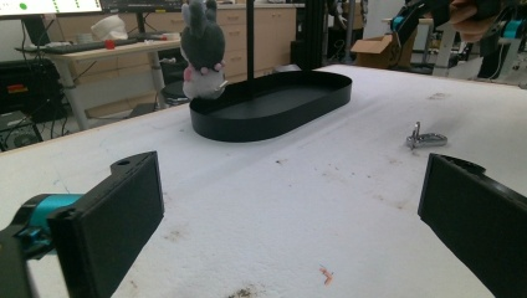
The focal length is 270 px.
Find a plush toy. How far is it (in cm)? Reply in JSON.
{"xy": [201, 36], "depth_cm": 33.0}
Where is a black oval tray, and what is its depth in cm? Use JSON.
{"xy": [264, 106], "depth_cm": 44.2}
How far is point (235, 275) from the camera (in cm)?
16.3
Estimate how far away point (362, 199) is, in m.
0.22
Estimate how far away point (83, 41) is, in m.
1.45
